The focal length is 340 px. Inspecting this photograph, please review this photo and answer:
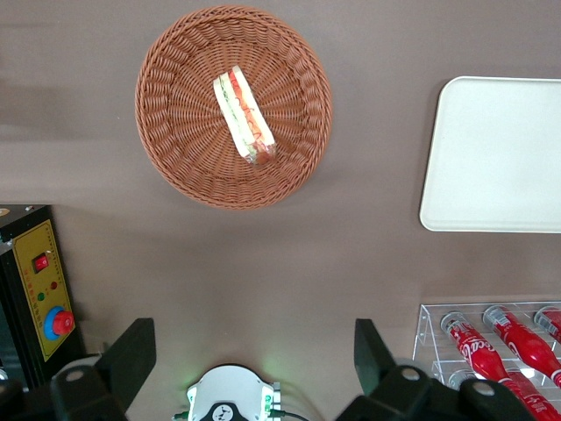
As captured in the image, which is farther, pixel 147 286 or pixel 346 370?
pixel 346 370

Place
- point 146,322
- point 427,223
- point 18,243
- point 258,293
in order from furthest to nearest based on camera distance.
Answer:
point 258,293 > point 427,223 > point 18,243 > point 146,322

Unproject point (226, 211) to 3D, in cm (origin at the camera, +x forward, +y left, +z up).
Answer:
(61.3, 10.1, 0.6)

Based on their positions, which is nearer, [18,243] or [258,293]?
[18,243]

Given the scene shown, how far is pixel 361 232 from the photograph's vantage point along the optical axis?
0.633 meters

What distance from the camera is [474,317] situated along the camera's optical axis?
69.7 cm

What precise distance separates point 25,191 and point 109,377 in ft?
2.057

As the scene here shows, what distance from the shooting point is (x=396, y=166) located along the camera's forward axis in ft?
1.944

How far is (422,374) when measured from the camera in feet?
0.340

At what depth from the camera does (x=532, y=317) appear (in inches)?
27.16

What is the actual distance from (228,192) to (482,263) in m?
0.508

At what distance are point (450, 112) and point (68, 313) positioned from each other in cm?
76.5

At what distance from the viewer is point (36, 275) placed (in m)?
0.555

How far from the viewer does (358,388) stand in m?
0.761

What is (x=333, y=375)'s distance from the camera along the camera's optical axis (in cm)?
74.7

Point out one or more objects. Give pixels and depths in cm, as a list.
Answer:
- basket (175, 132): 55.5 cm
- tray (494, 157): 58.9 cm
- sandwich (245, 116): 47.2 cm

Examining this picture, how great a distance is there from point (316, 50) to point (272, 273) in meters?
0.398

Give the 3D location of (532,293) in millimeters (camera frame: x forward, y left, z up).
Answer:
(687, -508, -159)
